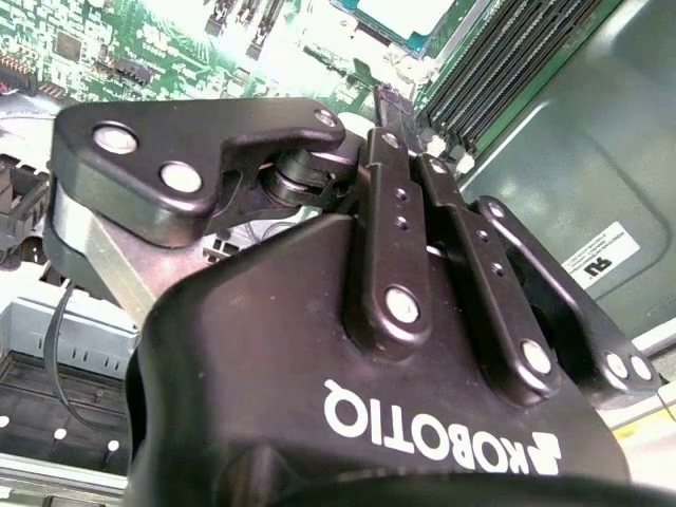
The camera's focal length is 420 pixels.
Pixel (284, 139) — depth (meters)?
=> ~0.095 m
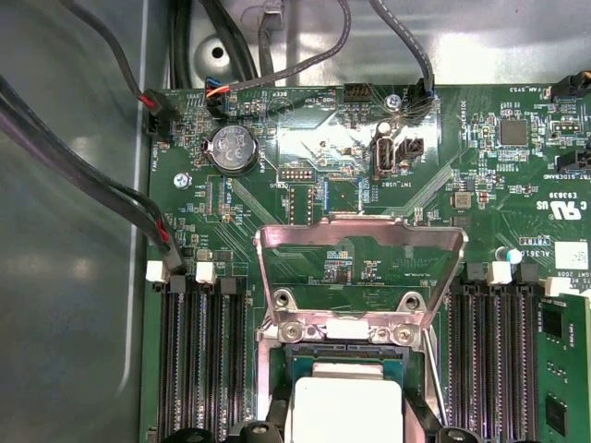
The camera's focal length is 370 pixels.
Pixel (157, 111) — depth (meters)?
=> ~0.151 m
